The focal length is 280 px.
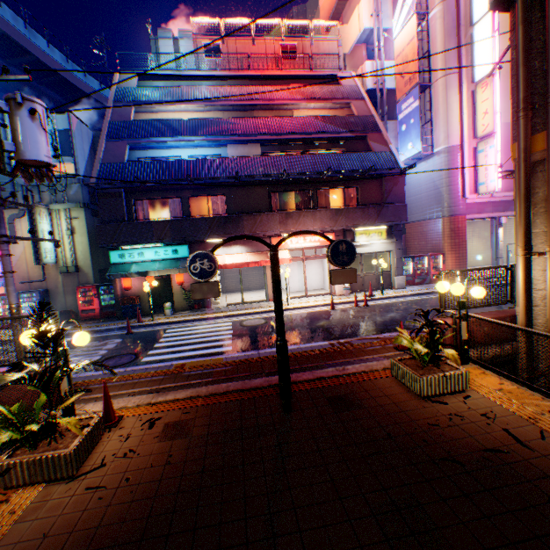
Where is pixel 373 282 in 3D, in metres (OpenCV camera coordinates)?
(6.48, 0.49, 18.54)

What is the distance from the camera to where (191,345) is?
11.2 metres

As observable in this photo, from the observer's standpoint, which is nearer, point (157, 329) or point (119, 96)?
point (157, 329)

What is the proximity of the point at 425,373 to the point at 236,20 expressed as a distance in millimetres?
27317

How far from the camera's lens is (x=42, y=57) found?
28541mm

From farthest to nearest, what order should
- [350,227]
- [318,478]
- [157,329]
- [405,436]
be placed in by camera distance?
[350,227]
[157,329]
[405,436]
[318,478]

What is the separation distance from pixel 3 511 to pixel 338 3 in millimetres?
38786

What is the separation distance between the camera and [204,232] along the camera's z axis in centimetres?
1564

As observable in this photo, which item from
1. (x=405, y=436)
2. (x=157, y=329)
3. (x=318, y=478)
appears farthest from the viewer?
(x=157, y=329)

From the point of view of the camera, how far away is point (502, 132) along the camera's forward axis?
18.8 metres

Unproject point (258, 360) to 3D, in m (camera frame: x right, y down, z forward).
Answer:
(-0.50, 2.59, 8.51)

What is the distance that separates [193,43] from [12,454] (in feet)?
87.3

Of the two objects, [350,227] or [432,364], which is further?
[350,227]

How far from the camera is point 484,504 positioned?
10.8ft

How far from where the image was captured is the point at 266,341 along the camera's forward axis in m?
10.9

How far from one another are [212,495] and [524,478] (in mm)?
3973

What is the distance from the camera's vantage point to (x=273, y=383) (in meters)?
6.49

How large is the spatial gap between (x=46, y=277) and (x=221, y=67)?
19.6 metres

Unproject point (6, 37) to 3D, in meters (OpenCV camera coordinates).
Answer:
(-24.86, -21.99, 25.63)

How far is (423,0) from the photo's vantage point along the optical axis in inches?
746

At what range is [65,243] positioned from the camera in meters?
17.3

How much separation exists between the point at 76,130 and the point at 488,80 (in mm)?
25190

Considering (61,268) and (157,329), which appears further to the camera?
(61,268)
